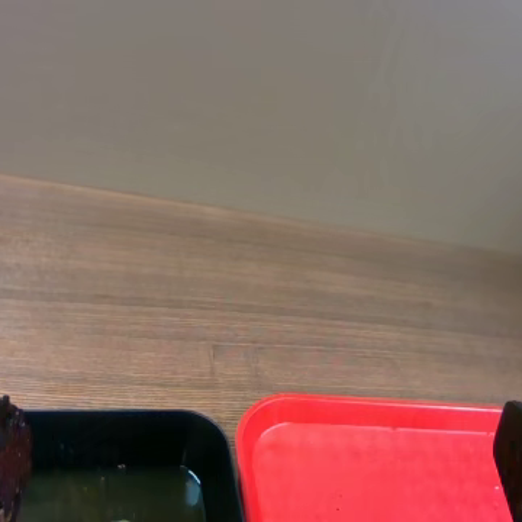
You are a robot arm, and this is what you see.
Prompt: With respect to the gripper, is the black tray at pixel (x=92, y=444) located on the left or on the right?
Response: Left

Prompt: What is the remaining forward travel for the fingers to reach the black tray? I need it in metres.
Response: 0.115m

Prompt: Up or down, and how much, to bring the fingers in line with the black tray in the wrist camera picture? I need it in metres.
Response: 0.130m down

